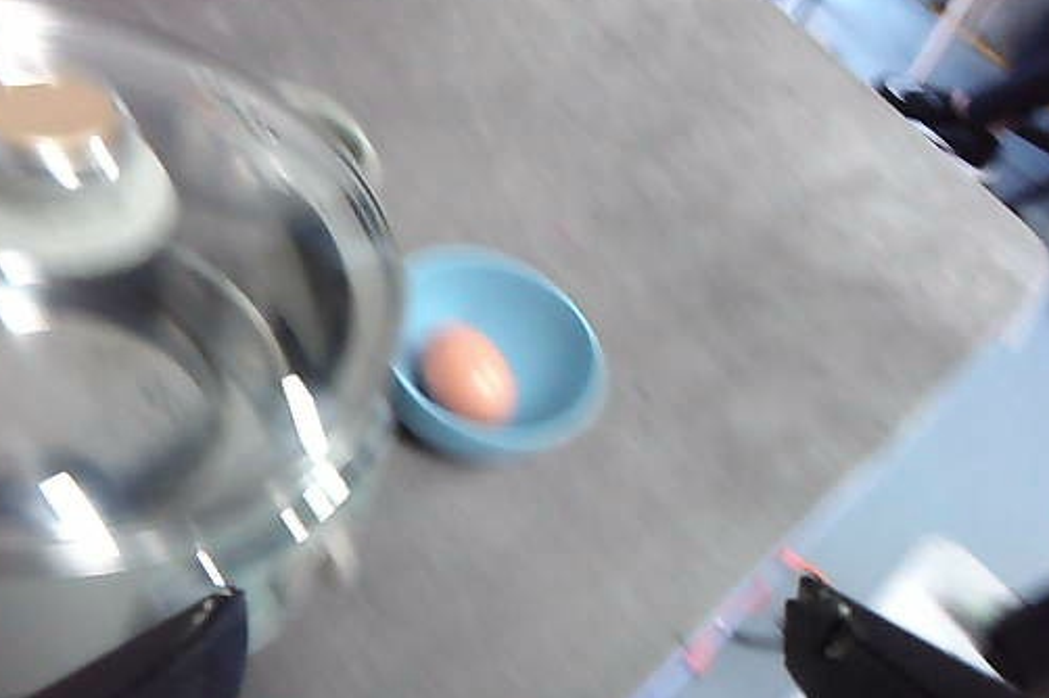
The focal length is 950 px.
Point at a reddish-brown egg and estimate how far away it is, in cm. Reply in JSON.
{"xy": [469, 370], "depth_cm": 47.9}
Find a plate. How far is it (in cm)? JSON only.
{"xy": [538, 350], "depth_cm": 51.5}
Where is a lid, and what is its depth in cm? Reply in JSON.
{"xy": [65, 316], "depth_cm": 41.1}
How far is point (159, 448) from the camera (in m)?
0.40
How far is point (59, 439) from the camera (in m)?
0.39
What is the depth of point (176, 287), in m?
0.42
